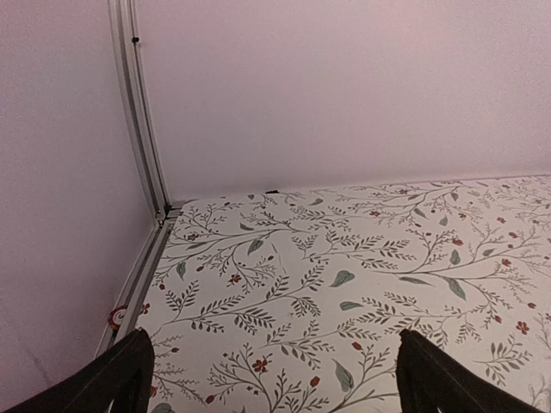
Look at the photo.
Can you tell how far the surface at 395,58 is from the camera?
about 40.4 centimeters
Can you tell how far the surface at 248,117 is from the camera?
about 44.6 centimeters
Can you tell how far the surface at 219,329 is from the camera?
about 25.7 centimeters
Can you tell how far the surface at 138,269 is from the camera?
about 39.0 centimeters
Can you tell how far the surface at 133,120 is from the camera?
about 41.7 centimeters
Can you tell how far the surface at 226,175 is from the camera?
about 49.2 centimeters
